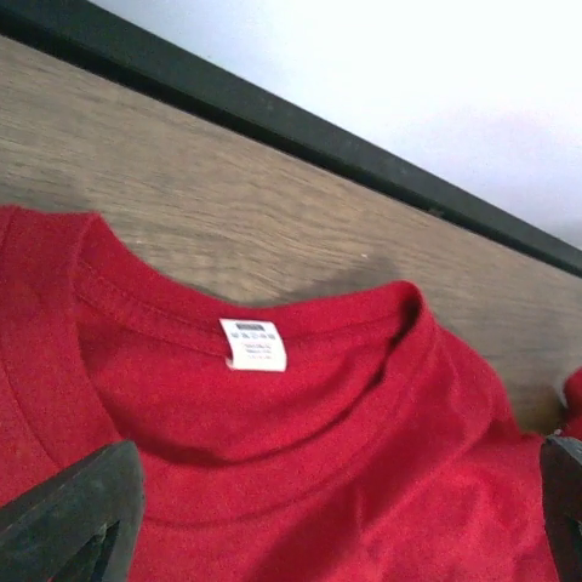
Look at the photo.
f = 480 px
For alignment with the shirt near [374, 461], the direction of travel is right.
Along the tool axis, the shirt sits beyond the tool tip by 3.8 inches.
